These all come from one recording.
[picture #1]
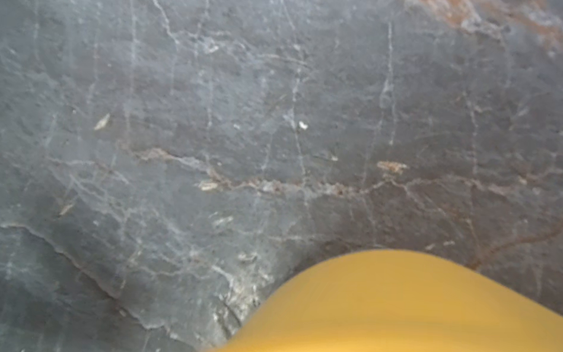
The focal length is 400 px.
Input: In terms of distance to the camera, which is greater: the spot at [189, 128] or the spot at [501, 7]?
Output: The spot at [189, 128] is further.
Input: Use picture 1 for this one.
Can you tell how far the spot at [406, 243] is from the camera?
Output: I'd estimate 95 mm.
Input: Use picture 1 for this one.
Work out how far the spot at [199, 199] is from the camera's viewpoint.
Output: Estimated at 108 mm.
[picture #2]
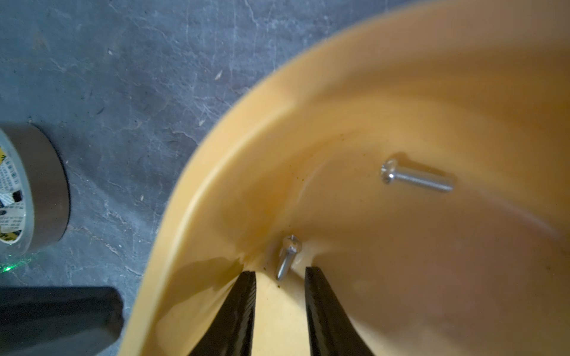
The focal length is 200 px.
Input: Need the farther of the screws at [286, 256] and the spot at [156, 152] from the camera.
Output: The spot at [156, 152] is more distant.
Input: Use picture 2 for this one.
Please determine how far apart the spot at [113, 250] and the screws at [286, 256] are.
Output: Around 137 mm, point to point.
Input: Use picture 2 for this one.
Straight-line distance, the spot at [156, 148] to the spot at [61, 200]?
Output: About 103 mm, straight-line.
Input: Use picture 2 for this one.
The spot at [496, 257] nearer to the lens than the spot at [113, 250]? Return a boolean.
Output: True
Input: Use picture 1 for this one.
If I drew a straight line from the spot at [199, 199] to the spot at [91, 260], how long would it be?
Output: About 36 mm.
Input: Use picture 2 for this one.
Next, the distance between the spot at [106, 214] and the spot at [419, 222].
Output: My estimate is 193 mm.
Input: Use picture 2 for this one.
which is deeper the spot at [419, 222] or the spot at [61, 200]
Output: My answer is the spot at [61, 200].
